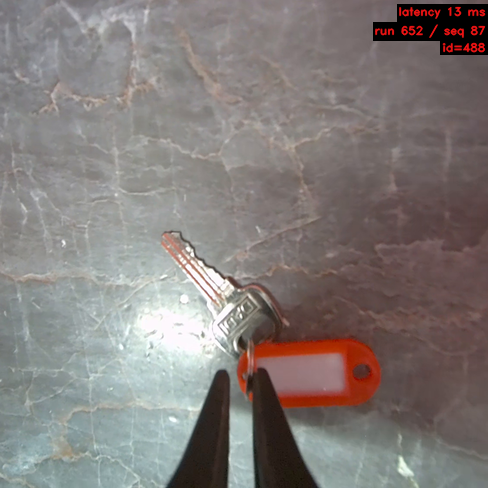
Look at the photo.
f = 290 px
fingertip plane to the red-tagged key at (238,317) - 0.019 meters
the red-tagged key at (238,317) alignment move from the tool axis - 0.002 meters right; 0.010 meters up
